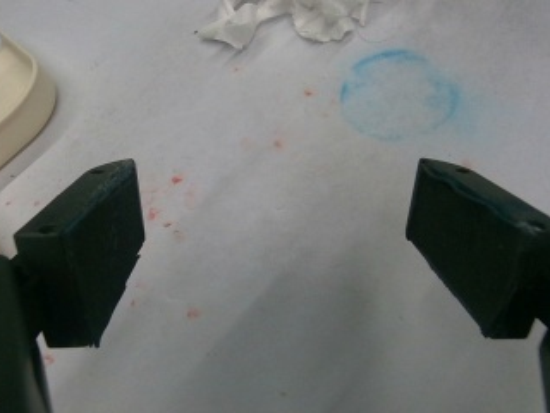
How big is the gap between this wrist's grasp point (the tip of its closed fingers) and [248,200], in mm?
40

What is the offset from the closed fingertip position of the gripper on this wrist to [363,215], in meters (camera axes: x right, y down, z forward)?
(0.032, 0.008, 0.026)

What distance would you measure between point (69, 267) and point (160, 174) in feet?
0.314

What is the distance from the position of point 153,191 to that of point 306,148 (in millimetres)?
67

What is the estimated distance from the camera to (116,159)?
0.172 m

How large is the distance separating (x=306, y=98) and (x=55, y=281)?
12.6 centimetres

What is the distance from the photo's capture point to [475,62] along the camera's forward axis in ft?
0.509

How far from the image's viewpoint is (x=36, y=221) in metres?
0.073

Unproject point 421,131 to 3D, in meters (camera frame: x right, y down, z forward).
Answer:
(0.056, -0.029, 0.145)

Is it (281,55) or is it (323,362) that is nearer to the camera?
(323,362)

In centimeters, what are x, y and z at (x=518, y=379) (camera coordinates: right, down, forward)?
(6.5, 4.7, 10.3)

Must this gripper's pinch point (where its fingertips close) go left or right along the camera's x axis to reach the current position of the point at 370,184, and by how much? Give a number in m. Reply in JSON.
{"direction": "right", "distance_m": 0.036}

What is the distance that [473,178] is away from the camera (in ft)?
0.292

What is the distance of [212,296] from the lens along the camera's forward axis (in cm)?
13.1

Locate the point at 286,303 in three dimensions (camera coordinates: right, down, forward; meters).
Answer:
(0.004, 0.032, 0.125)

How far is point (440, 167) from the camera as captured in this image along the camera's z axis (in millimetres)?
93

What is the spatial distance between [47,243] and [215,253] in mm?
74

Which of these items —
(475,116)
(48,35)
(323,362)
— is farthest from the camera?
(48,35)

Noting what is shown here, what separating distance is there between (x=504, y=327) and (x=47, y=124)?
0.217 meters

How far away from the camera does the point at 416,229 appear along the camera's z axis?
0.329 feet

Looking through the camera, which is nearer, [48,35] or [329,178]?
[329,178]

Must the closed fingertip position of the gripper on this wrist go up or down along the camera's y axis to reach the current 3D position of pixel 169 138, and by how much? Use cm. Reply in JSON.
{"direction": "up", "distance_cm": 2.7}

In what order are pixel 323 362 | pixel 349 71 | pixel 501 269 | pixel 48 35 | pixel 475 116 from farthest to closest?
pixel 48 35, pixel 349 71, pixel 475 116, pixel 323 362, pixel 501 269

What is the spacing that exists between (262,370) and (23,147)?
0.169 m

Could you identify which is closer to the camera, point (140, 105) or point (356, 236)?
point (356, 236)

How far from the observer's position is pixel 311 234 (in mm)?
134

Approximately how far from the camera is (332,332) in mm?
118
